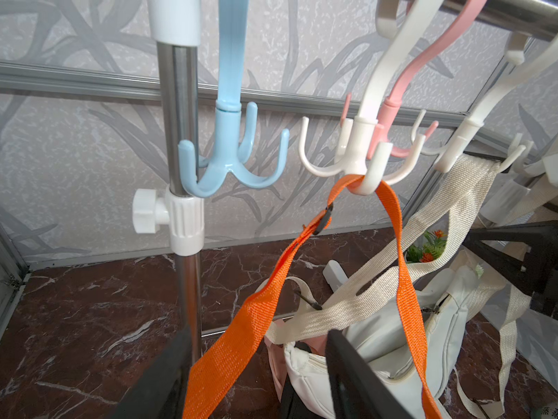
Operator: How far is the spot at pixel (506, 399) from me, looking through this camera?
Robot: approx. 54 centimetres
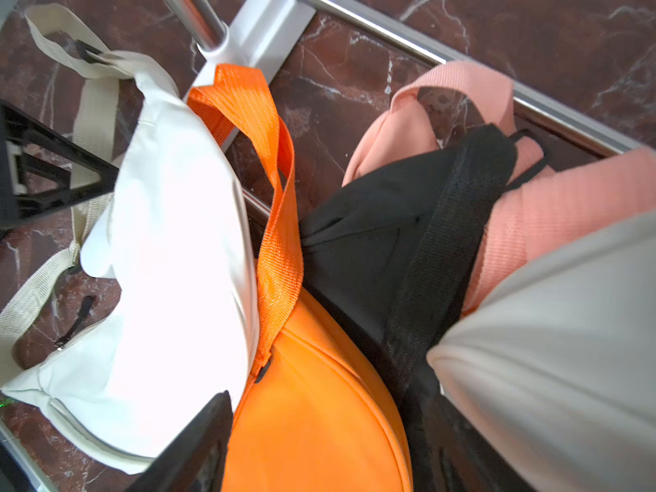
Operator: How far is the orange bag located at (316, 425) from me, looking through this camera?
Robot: approx. 17 centimetres
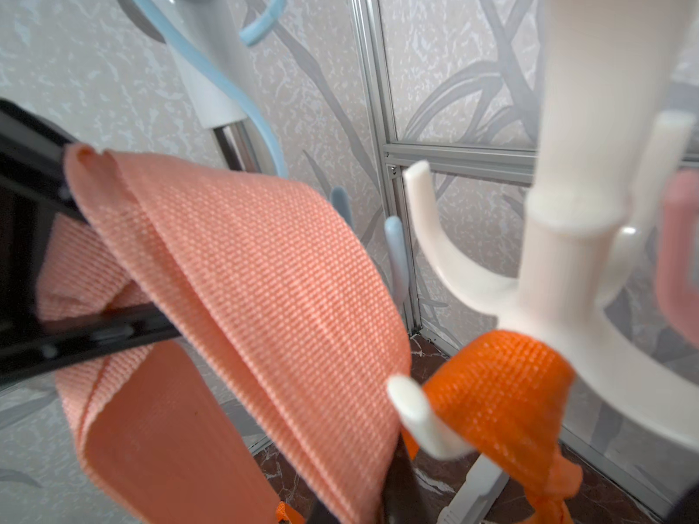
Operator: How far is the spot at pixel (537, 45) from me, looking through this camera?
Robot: approx. 29 centimetres
